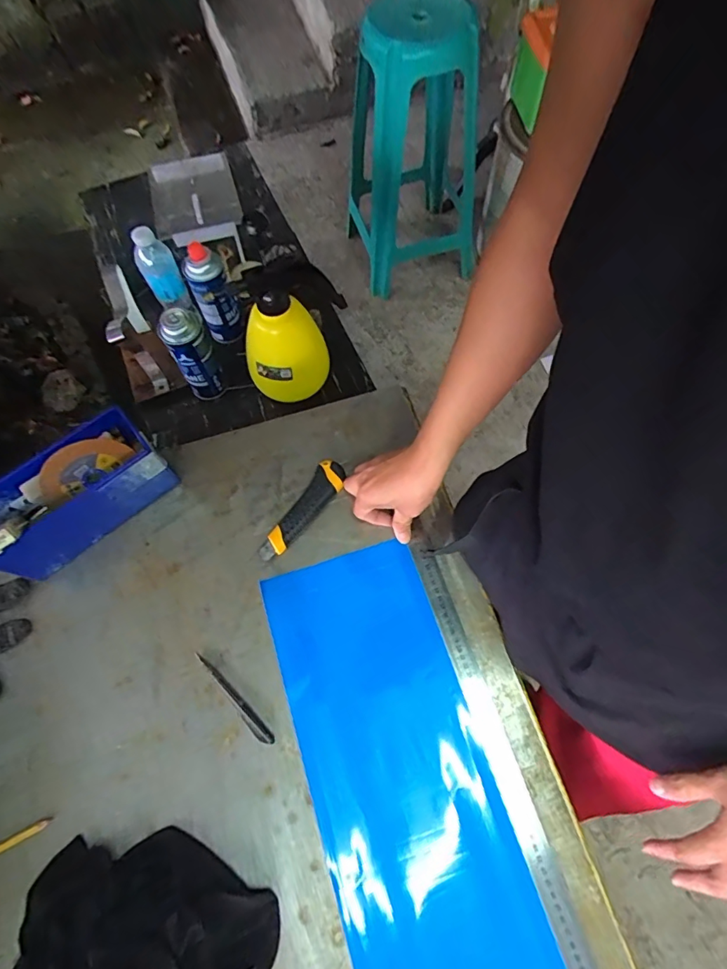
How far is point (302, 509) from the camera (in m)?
0.601
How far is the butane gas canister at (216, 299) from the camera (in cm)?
85.6
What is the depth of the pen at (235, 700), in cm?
53.5
